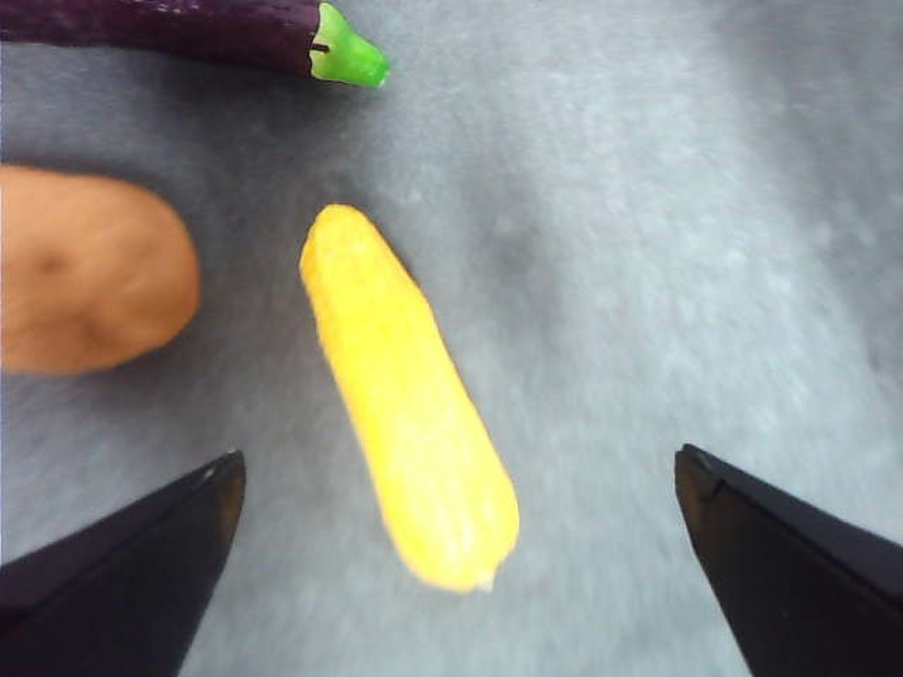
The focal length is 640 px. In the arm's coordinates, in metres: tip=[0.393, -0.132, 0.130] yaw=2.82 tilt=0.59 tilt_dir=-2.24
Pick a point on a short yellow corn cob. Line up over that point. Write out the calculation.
Short yellow corn cob: pixel (405, 394)
Going straight down, the gripper lands at: (411, 467)
Gap right in the image ≈ -0.002 m
Gap up in the image ≈ 0.022 m
Image right, in the arm's axes = (cos(yaw), sin(yaw)) = (cos(2.82), sin(2.82)) = (-0.949, 0.316)
Image up, in the arm's axes = (-sin(yaw), cos(yaw)) = (-0.316, -0.949)
Move = gap right × image right + gap up × image up = -0.002 × (-0.949, 0.316) + 0.022 × (-0.316, -0.949) = (-0.005, -0.022) m
New position = tip + move = (0.393, -0.132) + (-0.005, -0.022) = (0.388, -0.154) m
Distance to move = √((-0.005)² + (-0.022)²) = 0.023 m
Lined up already (within 0.02 m)? 0.023 ≥ 0.02, so no
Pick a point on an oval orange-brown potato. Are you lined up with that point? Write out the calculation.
Oval orange-brown potato: pixel (85, 270)
Going straight down, the gripper lands at: (411, 467)
Gap right in the image ≈ -0.094 m
Gap up in the image ≈ 0.055 m
Image right, in the arm's axes = (cos(yaw), sin(yaw)) = (cos(2.82), sin(2.82)) = (-0.949, 0.316)
Image up, in the arm's axes = (-sin(yaw), cos(yaw)) = (-0.316, -0.949)
Move = gap right × image right + gap up × image up = -0.094 × (-0.949, 0.316) + 0.055 × (-0.316, -0.949) = (0.072, -0.082) m
New position = tip + move = (0.393, -0.132) + (0.072, -0.082) = (0.465, -0.214) m
Distance to move = √(0.072² + (-0.082)²) = 0.109 m
Lined up (within 0.02 m)? 0.109 ≥ 0.02, so no
